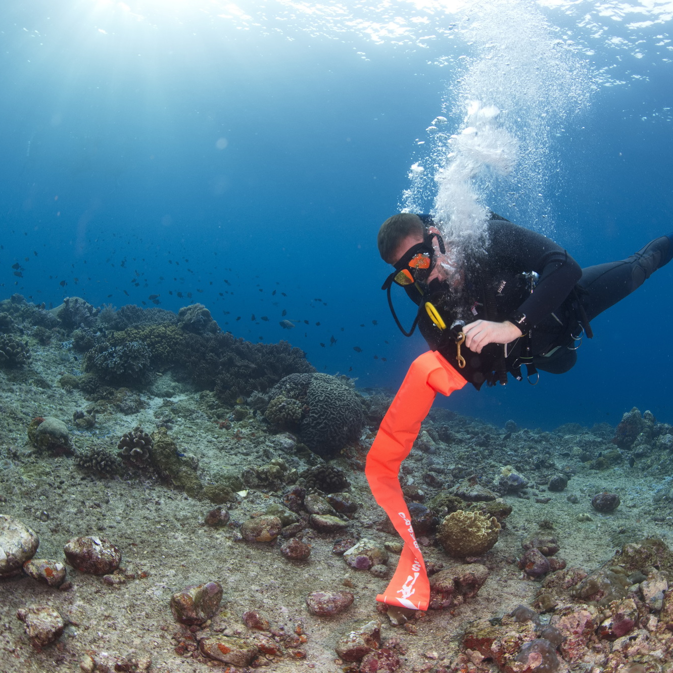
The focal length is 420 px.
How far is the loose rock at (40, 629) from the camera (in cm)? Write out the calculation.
Opposite edges: (19, 608), (41, 648)
Real size ≈ 28.3 cm
Apparent size = √((41 − 19)² + (648 − 608)²) = 46 px
Depth = focal length × real size / apparent size = 420 × 28.3 / 46 = 258.4 cm
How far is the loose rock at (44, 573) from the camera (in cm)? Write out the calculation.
Opposite edges: (24, 563), (65, 578)
Real size ≈ 32.1 cm
Apparent size = √((65 − 24)² + (578 − 563)²) = 44 px
Depth = focal length × real size / apparent size = 420 × 32.1 / 44 = 306.4 cm
